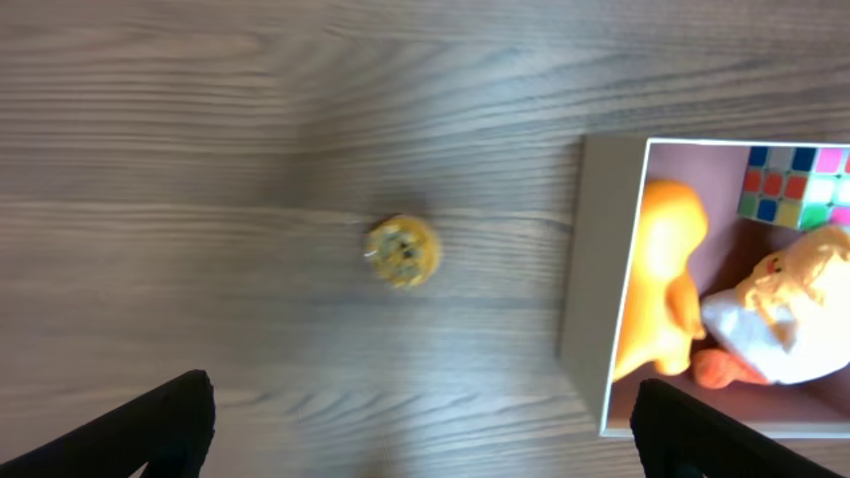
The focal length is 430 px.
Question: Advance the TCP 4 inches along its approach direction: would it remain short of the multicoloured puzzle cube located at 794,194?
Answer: Yes

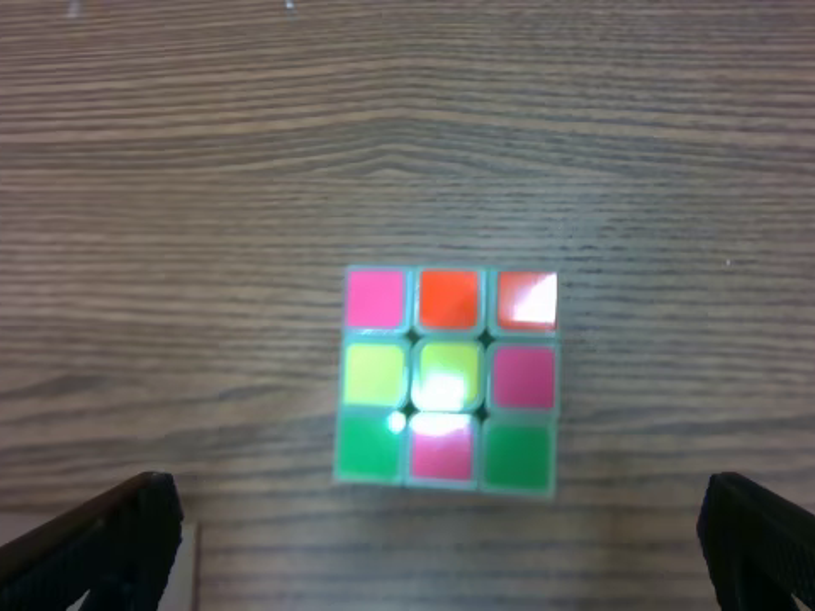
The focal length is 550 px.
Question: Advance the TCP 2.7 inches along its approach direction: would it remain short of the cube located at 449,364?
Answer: No

